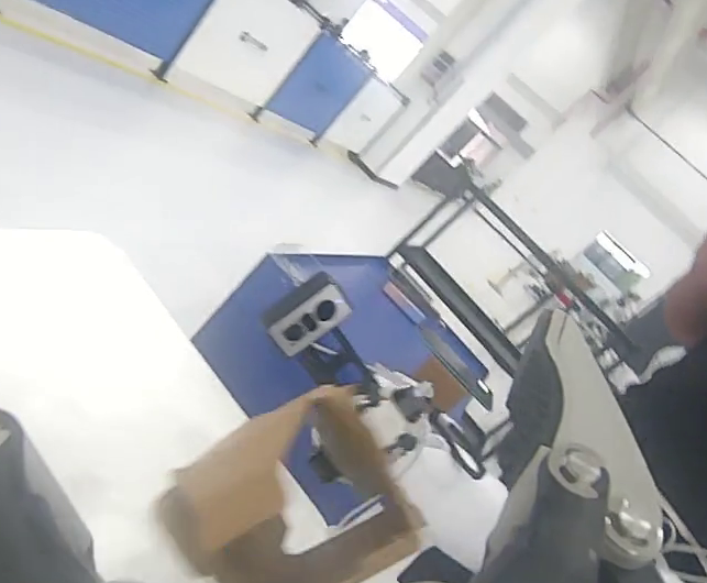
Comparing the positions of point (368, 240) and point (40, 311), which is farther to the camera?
point (368, 240)

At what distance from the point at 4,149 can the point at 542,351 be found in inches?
92.83

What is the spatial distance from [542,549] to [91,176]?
254.2 cm

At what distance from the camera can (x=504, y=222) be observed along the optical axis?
75.40 inches

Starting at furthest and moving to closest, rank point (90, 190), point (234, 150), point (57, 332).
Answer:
point (234, 150) → point (90, 190) → point (57, 332)

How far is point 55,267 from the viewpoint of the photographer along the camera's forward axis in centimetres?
66.9

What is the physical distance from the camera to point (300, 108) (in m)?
5.34

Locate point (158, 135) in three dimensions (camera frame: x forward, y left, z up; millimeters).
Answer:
(3112, 1195, 964)

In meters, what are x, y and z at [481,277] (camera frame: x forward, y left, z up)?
(6.510, -1.501, 0.164)

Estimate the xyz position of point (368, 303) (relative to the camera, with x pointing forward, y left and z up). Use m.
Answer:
(1.088, -0.030, -0.023)

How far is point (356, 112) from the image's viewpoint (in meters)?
6.08

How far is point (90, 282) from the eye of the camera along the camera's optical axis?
0.71 metres

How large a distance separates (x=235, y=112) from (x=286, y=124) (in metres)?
0.74

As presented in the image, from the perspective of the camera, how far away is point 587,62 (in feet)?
22.99

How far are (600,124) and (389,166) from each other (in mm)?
2753

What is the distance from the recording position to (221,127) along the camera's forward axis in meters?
4.14

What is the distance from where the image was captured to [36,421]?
496 millimetres

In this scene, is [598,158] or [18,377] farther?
[598,158]

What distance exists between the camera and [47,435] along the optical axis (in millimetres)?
495

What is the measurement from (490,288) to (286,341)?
623.7 centimetres

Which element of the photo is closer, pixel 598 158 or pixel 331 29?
pixel 331 29

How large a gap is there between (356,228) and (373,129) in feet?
7.36

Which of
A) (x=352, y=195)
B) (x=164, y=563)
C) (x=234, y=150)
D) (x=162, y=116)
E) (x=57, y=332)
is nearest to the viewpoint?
(x=164, y=563)
